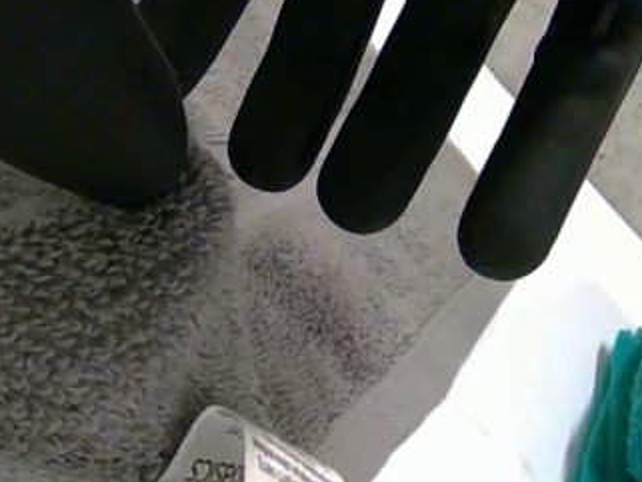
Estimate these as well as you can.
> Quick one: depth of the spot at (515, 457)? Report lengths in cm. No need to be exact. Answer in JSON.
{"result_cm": 27}
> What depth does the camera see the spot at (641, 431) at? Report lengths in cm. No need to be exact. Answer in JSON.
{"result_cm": 26}
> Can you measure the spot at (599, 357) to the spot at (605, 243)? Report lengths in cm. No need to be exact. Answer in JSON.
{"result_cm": 16}
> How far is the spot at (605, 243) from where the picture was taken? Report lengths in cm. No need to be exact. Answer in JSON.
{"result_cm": 53}
